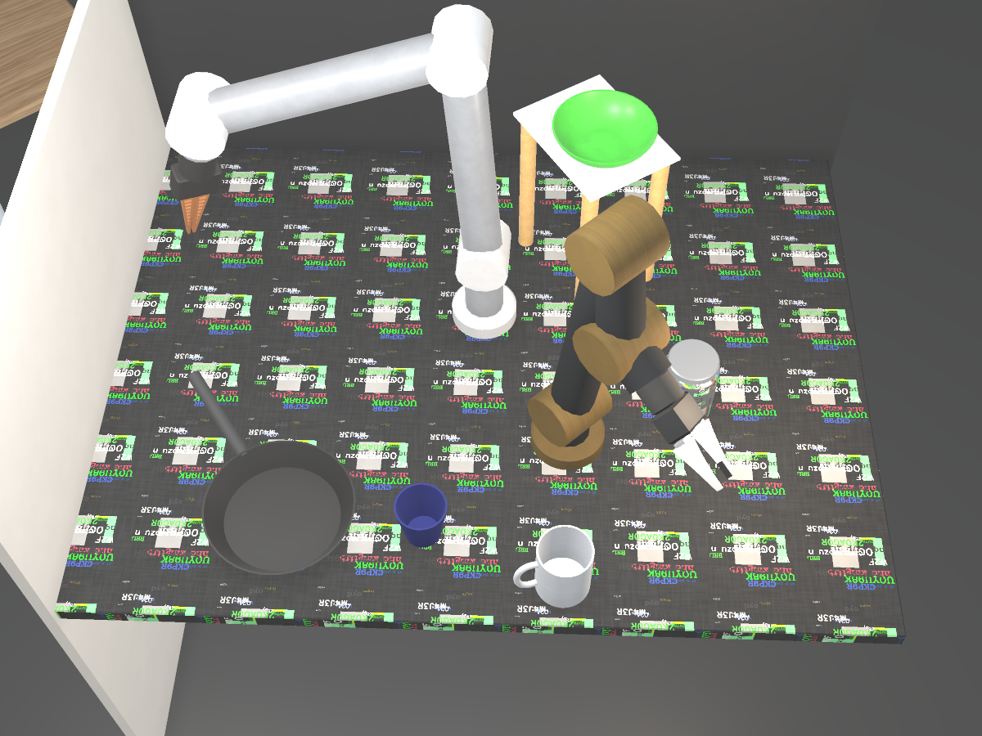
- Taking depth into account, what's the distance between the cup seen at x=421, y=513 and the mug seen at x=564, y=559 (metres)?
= 0.24
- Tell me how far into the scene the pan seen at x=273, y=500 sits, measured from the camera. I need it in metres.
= 2.03
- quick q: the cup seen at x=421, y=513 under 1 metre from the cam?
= nope
